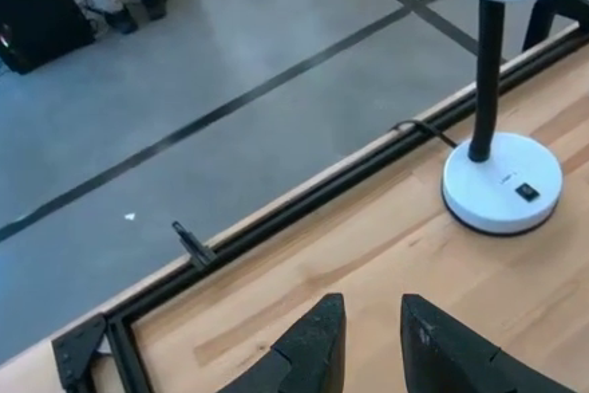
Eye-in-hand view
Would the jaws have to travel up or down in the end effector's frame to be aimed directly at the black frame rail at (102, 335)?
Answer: down
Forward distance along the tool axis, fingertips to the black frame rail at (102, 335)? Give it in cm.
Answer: 30.4
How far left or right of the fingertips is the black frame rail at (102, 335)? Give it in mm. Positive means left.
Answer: +263
